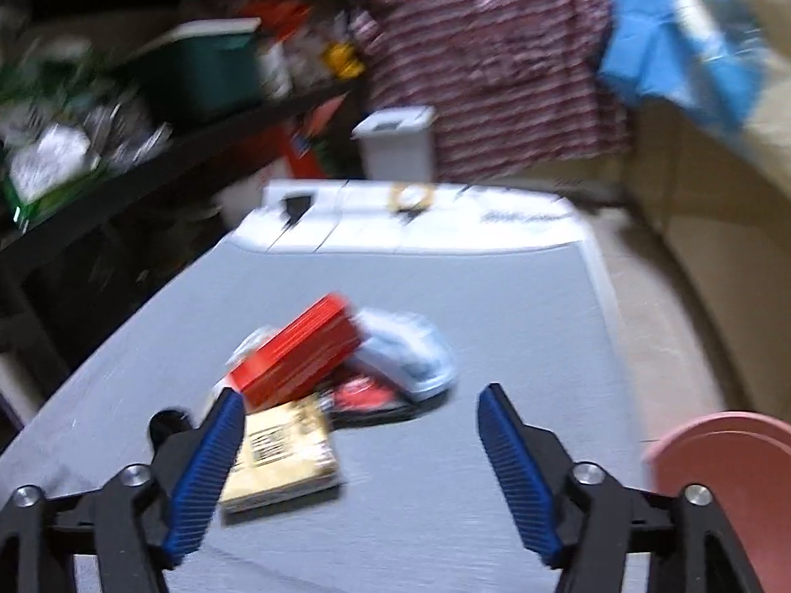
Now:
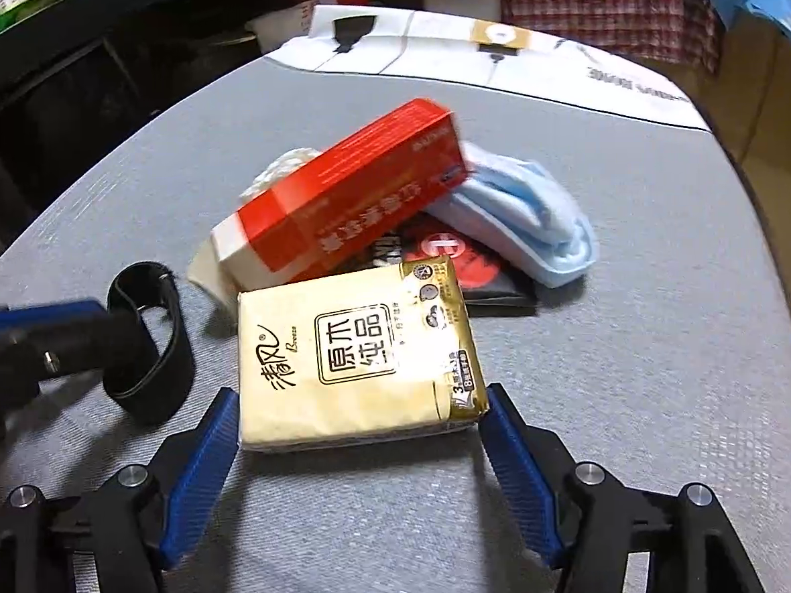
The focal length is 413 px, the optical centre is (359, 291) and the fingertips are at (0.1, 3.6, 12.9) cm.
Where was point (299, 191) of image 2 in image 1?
[262, 363]
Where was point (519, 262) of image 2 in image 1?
[401, 387]
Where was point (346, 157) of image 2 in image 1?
[287, 340]
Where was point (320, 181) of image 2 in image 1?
[273, 356]
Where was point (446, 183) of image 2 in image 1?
[352, 345]
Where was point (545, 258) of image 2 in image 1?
[412, 384]
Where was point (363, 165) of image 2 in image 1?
[297, 346]
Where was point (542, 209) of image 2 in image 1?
[411, 353]
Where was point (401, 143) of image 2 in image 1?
[317, 331]
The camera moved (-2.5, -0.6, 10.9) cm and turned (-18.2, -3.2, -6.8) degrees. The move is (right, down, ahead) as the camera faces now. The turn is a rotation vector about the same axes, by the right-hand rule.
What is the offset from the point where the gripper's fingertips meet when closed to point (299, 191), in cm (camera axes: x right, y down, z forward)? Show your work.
Match in image 1: (262, 363)
Lens distortion: too large to triangulate
Depth ~ 14.8 cm
Right of the camera = (x - centre x) * depth / focal length = (299 - 359) * 14.8 / 413 = -2.2 cm
Down from the camera = (y - centre y) * depth / focal length = (191 - 291) * 14.8 / 413 = -3.6 cm
From the fingertips = (right, down, depth) - fingertips = (-2.2, -3.6, 14.8) - (0.1, 3.6, 12.9) = (-2.3, -7.2, 1.9) cm
Would the fingertips close on that exact spot? no
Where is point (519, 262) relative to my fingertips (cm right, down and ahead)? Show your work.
Match in image 1: (401, 387)
Lens distortion: too large to triangulate
Depth ~ 15.8 cm
Right of the camera ~ 6.4 cm
Down from the camera ~ -1.2 cm
From the fingertips = (right, down, depth) - fingertips = (6.4, -1.2, 15.8) - (0.1, 3.6, 12.9) = (6.3, -4.8, 2.9) cm
Would the fingertips close on that exact spot? no
